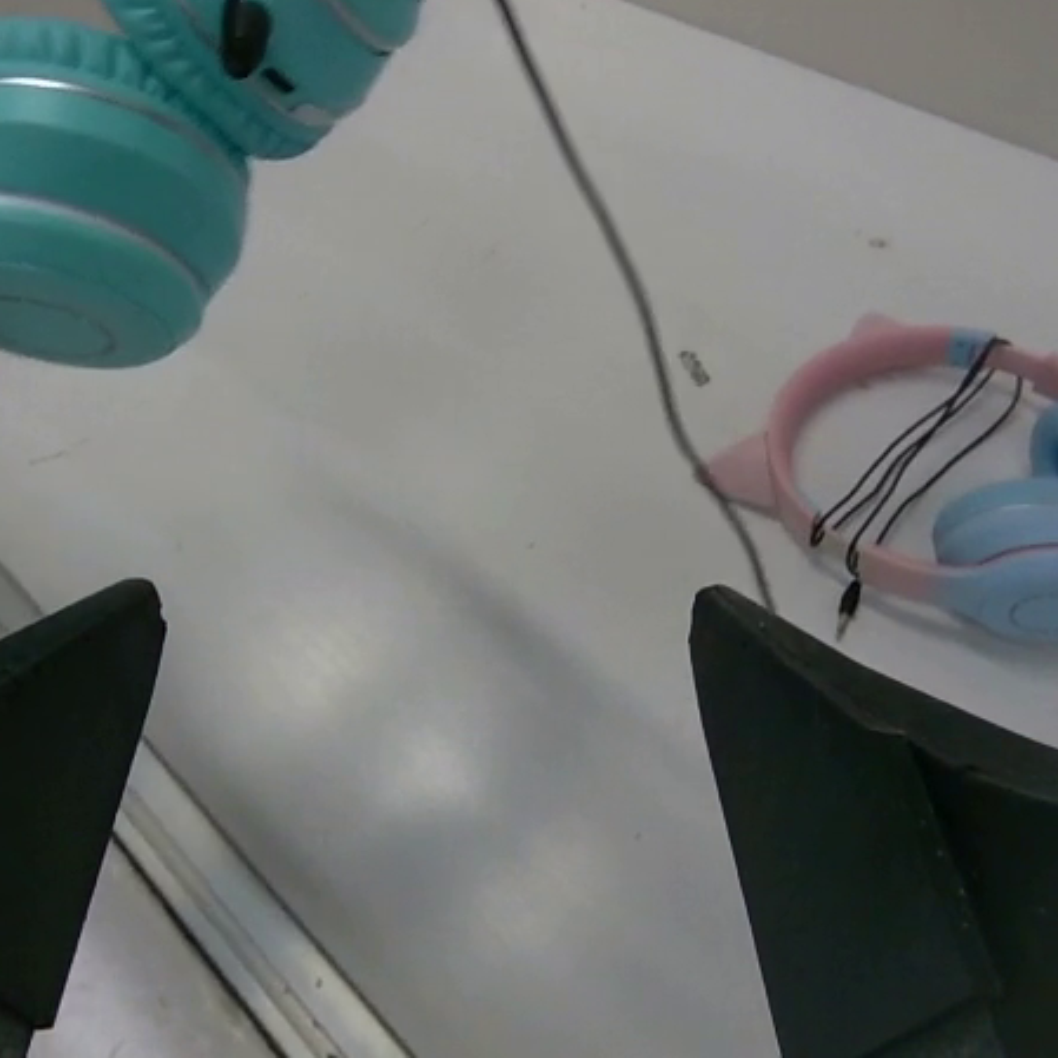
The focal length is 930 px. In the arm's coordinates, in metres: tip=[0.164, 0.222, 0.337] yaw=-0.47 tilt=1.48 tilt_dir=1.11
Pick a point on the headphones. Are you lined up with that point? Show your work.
Headphones: pixel (1045, 557)
Going straight down, the gripper lands at: (552, 936)
Error right in the image: about 0.231 m
Error up in the image: about 0.139 m
Image right, in the arm's axes = (cos(yaw), sin(yaw)) = (cos(-0.47), sin(-0.47)) = (0.892, -0.453)
Image up, in the arm's axes = (-sin(yaw), cos(yaw)) = (0.453, 0.892)
Move = error right * image right + error up * image up = 0.231 * (0.892, -0.453) + 0.139 * (0.453, 0.892) = (0.269, 0.019) m
Goal = tip + move = (0.164, 0.222) + (0.269, 0.019) = (0.433, 0.241) m
Distance to move = sqrt(0.269^2 + 0.019^2) = 0.270 m
Lined up (within 0.02 m)? 0.270 >= 0.02, so no
